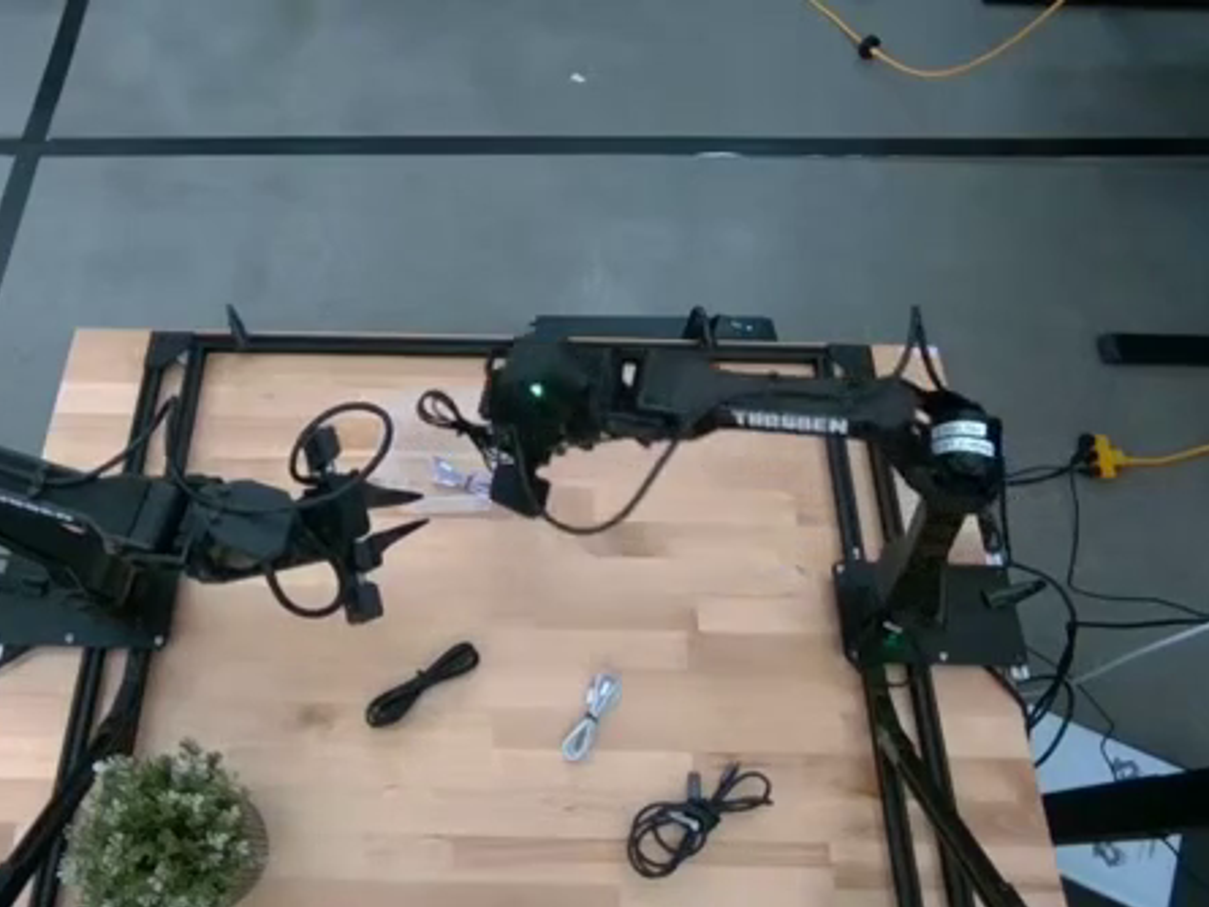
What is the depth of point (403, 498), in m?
0.827
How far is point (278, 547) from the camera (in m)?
0.750
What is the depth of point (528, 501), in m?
0.863
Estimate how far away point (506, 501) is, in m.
0.855
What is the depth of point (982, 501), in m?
0.703
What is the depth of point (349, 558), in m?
0.795
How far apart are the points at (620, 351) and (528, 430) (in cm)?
12.4
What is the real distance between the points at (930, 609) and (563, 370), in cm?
48.9
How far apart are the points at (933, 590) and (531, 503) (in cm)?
42.4
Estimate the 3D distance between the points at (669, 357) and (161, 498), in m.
0.447
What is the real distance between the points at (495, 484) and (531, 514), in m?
0.049
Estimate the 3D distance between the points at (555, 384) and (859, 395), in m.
0.248
